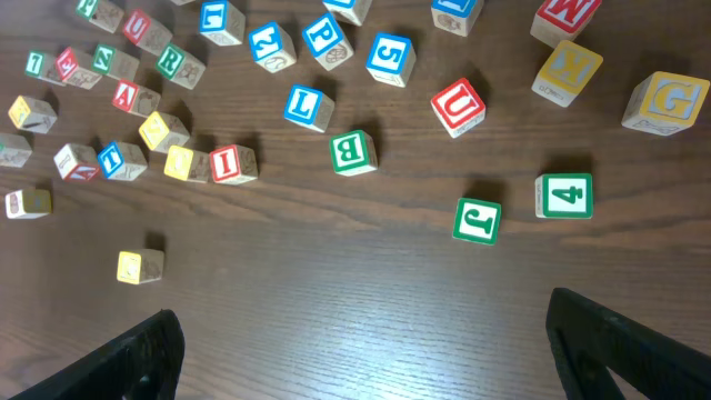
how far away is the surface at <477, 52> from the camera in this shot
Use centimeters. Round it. It's 29 centimeters away.
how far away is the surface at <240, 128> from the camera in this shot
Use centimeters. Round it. It's 36 centimeters away.
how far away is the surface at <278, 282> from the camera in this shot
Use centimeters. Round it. It's 34 centimeters away.
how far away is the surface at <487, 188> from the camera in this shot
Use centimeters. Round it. It's 29 centimeters away.
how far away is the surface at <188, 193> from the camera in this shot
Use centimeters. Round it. It's 38 centimeters away.
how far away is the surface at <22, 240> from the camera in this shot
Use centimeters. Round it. It's 46 centimeters away.
